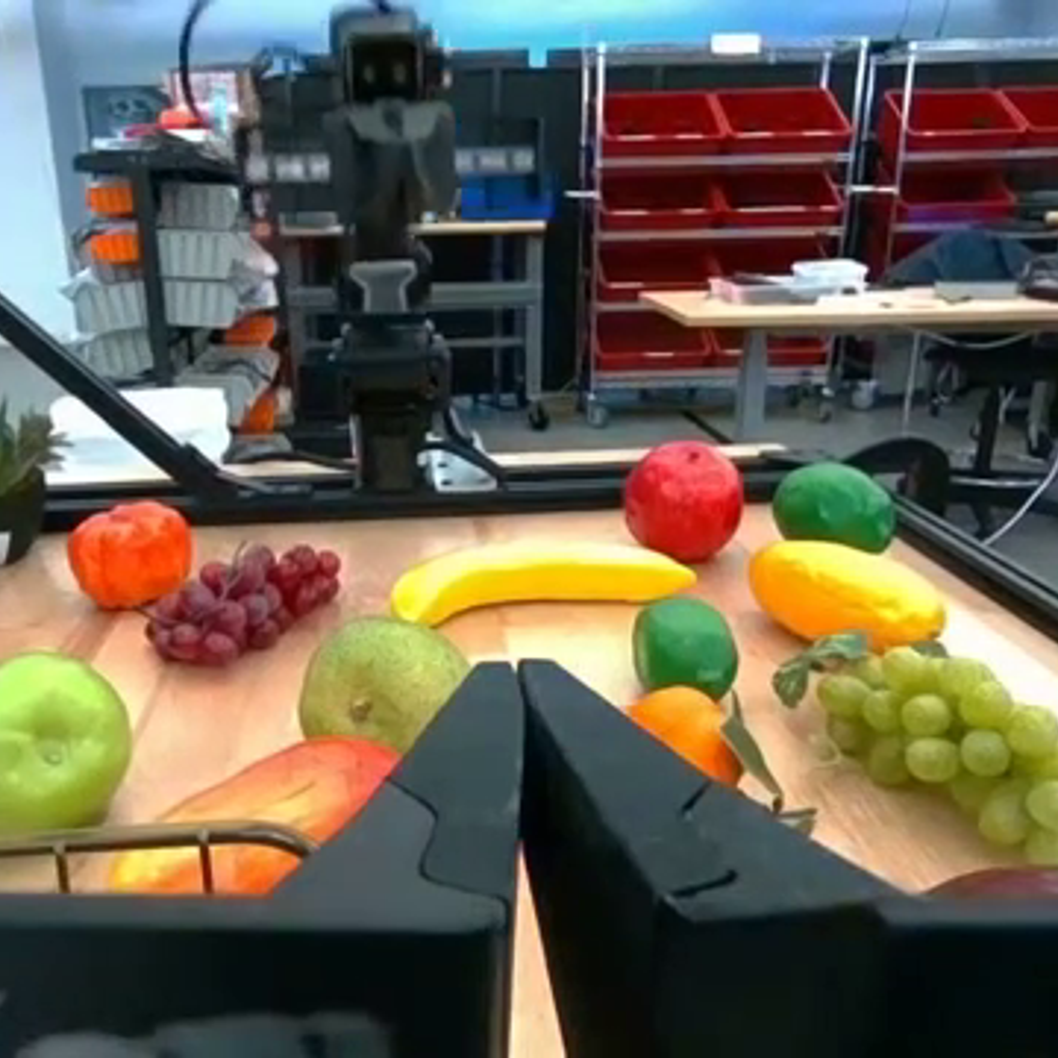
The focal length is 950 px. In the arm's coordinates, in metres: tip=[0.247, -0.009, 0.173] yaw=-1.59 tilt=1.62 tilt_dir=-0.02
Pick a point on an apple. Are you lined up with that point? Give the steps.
Apple: pixel (33, 736)
Spot straight below the gripper: below the image
Error right in the image ≈ -0.163 m
Error up in the image ≈ 0.221 m
Image right, in the arm's axes = (cos(yaw), sin(yaw)) = (cos(-1.59), sin(-1.59)) = (-0.019, -1.000)
Image up, in the arm's axes = (-sin(yaw), cos(yaw)) = (1.000, -0.019)
Move = error right × image right + error up × image up = -0.163 × (-0.019, -1.000) + 0.221 × (1.000, -0.019) = (0.224, 0.159) m
Goal = tip + move = (0.247, -0.009) + (0.224, 0.159) = (0.471, 0.150) m
Distance to move = √(0.224² + 0.159²) = 0.275 m
Lined up (within 0.02 m)? 0.275 ≥ 0.02, so no
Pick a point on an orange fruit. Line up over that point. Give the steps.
Orange fruit: pixel (680, 715)
Spot straight below the gripper: below the image
Error right in the image ≈ 0.088 m
Error up in the image ≈ 0.243 m
Image right, in the arm's axes = (cos(yaw), sin(yaw)) = (cos(-1.59), sin(-1.59)) = (-0.019, -1.000)
Image up, in the arm's axes = (-sin(yaw), cos(yaw)) = (1.000, -0.019)
Move = error right × image right + error up × image up = 0.088 × (-0.019, -1.000) + 0.243 × (1.000, -0.019) = (0.241, -0.093) m
Goal = tip + move = (0.247, -0.009) + (0.241, -0.093) = (0.488, -0.102) m
Distance to move = √(0.241² + (-0.093)²) = 0.258 m
Lined up already (within 0.02 m)? 0.258 ≥ 0.02, so no
